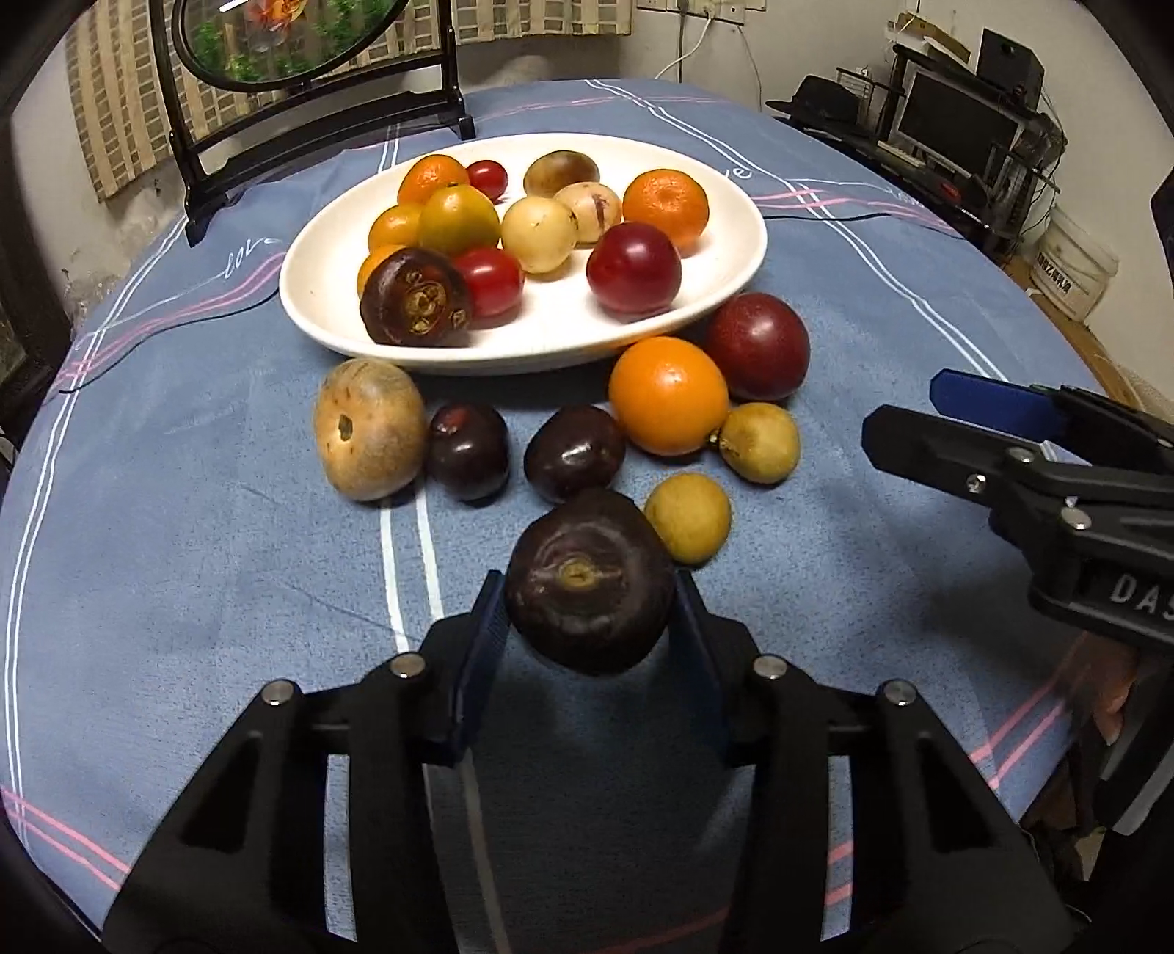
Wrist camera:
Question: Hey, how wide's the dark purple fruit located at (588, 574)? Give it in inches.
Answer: Something like 1.7 inches.

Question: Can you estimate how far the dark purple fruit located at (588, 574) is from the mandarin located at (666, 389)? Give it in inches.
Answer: Straight line: 2.3 inches.

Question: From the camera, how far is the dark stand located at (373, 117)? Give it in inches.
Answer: 14.6 inches from the camera.

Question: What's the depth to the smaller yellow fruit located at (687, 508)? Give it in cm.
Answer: I'd estimate 11.9 centimeters.

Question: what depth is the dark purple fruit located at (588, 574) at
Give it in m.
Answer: 0.109 meters, roughly.

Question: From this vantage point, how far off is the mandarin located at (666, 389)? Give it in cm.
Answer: 13.2 centimeters or so.

